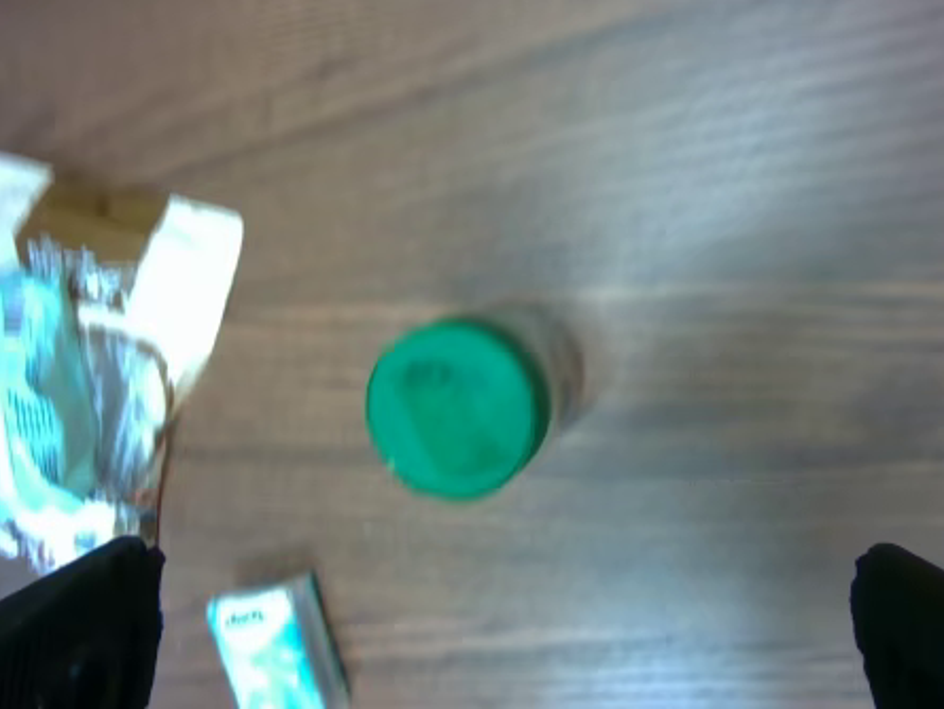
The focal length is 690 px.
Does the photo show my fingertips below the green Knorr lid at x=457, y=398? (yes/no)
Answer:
yes
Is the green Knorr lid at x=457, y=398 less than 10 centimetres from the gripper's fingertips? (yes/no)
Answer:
no
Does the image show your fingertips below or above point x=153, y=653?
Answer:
above
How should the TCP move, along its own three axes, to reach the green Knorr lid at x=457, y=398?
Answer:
left: 2.5 centimetres, down: 5.4 centimetres, forward: 13.9 centimetres
